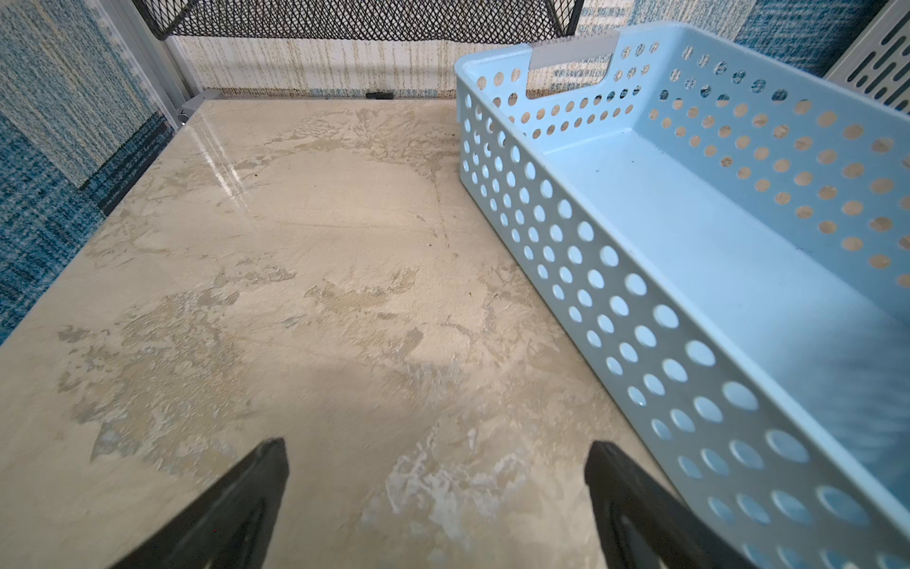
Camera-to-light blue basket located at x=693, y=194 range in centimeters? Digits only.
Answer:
25.8
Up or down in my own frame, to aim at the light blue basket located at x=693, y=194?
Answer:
up
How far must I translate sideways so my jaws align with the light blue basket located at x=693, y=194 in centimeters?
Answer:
20.2 right
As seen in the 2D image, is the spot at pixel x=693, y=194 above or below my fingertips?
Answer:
above
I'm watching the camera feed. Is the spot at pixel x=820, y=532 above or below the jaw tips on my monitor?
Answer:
below
